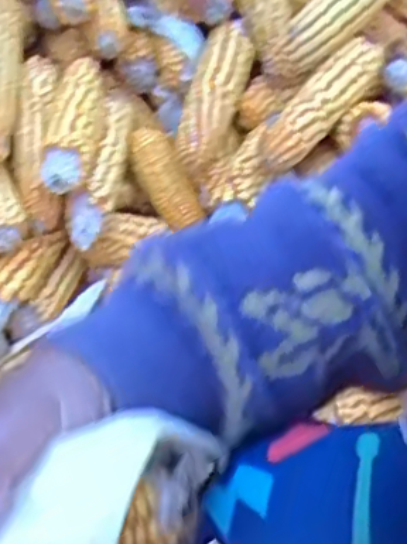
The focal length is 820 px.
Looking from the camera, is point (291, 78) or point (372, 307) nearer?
point (372, 307)

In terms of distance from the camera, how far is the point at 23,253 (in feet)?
2.496

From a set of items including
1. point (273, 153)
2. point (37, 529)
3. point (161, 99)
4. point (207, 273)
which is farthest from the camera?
point (161, 99)

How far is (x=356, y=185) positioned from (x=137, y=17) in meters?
0.571

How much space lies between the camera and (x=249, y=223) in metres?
0.355

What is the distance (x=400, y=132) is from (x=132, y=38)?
0.547 meters

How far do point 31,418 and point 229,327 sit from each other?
8.5 cm

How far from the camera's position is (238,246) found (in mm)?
337

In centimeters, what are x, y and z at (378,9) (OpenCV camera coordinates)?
(16.8, -25.4, 80.3)

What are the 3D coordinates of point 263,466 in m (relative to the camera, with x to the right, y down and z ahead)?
(0.022, 0.071, 0.296)

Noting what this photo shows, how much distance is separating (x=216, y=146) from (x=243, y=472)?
0.534 m

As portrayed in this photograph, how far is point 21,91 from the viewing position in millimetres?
789

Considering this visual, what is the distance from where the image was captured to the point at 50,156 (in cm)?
72.9

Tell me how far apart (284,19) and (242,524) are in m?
0.639

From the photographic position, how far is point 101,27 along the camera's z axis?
2.692 ft

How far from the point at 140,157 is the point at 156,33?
0.457ft

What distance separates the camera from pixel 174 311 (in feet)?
1.019

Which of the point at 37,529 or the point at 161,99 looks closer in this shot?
the point at 37,529

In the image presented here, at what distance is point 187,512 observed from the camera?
287 mm

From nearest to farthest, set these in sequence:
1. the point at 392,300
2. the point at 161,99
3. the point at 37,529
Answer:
the point at 37,529
the point at 392,300
the point at 161,99

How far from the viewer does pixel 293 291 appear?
1.064 feet

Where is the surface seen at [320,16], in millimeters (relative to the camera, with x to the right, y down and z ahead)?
(111, -243, 790)

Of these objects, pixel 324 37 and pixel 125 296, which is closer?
pixel 125 296
